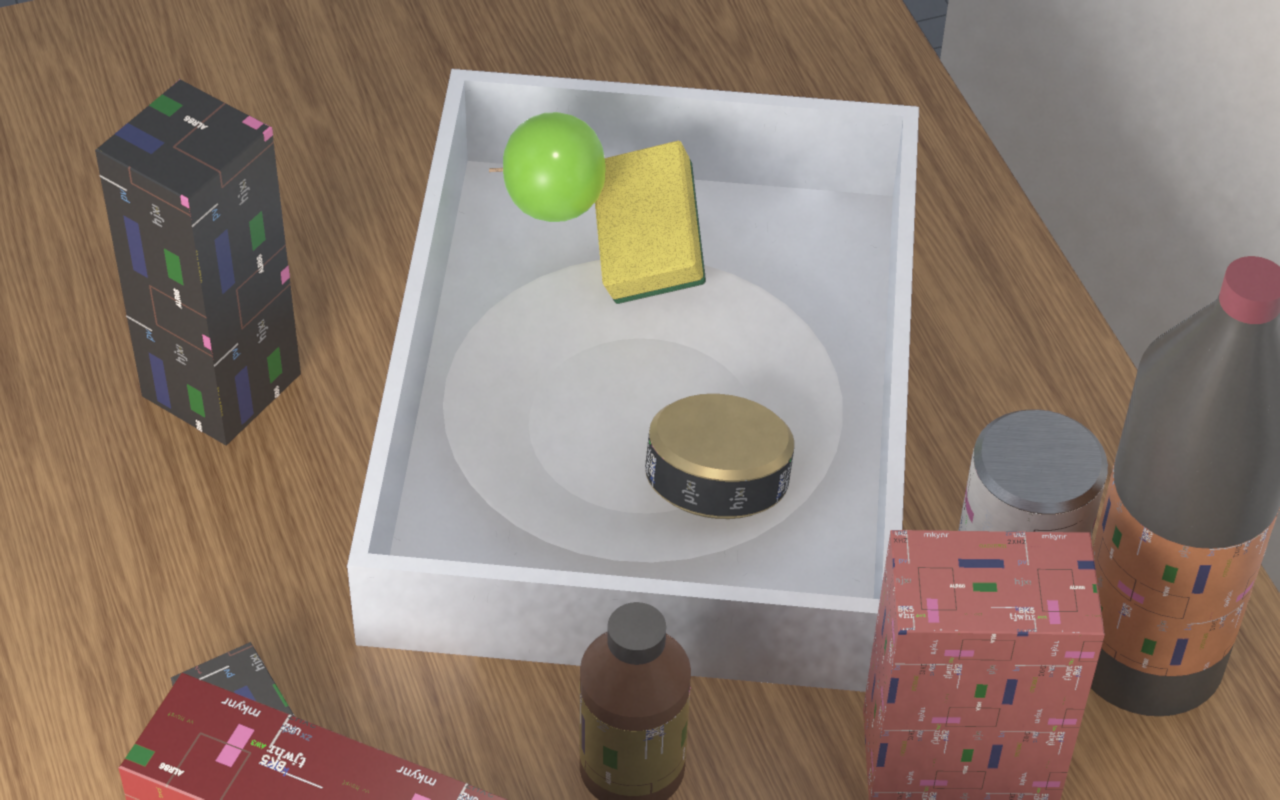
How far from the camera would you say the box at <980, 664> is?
1.3 metres
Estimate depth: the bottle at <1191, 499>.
1.3 metres
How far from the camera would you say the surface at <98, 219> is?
1.7 metres
